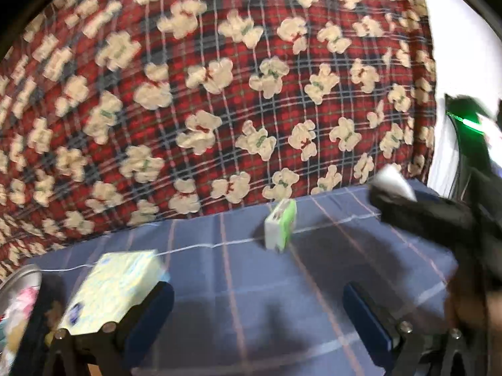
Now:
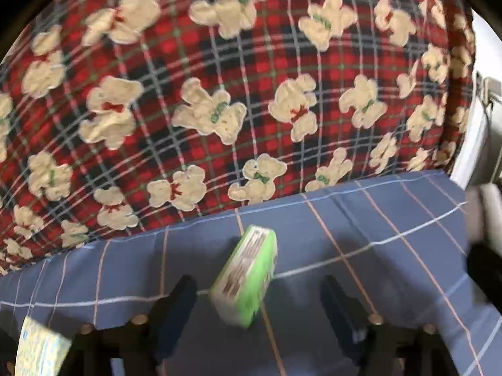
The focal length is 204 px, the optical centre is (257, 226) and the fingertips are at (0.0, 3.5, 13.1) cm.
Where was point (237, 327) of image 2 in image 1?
[276, 246]
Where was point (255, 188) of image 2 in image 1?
[279, 191]
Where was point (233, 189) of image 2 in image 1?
[266, 190]
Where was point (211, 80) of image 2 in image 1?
[258, 122]
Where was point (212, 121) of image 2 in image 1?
[257, 146]
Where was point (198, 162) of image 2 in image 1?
[247, 170]
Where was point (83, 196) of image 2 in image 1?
[165, 183]
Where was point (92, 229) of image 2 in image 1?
[162, 210]
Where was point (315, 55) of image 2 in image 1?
[314, 107]
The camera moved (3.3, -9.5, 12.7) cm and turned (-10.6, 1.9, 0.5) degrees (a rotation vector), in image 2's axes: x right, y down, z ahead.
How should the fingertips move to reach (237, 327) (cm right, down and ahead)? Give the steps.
Same point in image 1: (276, 246)
Lens distortion: too large to triangulate
Estimated depth ≈ 14.9 cm
Right of the camera ≈ -1.6 cm
Down from the camera ≈ 8.1 cm
Offset = (right, down, depth) - fingertips = (-1.6, 8.1, 14.9) - (0.0, 3.5, 13.1) = (-1.6, 4.6, 1.8) cm
Between the fingers? no
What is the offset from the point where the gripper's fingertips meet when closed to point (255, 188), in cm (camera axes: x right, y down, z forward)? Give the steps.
Same point in image 1: (279, 191)
Lens distortion: small
Without the rotation = (279, 191) rotated by (10.6, -1.9, -0.5) degrees = (273, 150)
Shift in y = 150 - 188 = -38 px
Pixels from centre = 150 - 226 = -76 px
Depth = (focal length × move down - pixels from centre × move ahead) / shift = (204 × (-9.5) - (-76) × 12.7) / (-38) = (-1938 - (-965.2)) / (-38) = -972.8 / (-38) = 25.6 cm
Right of the camera = (x - centre x) × depth / focal length = (255 - 257) × 25.6 / 204 = -0.3 cm
Down from the camera = (y - centre y) × depth / focal length = (188 - 226) × 25.6 / 204 = -4.8 cm
Offset = (right, down, depth) - fingertips = (-0.3, -4.8, 25.6) - (0.0, 3.5, 13.1) = (-0.3, -8.3, 12.5) cm
Between the fingers? no
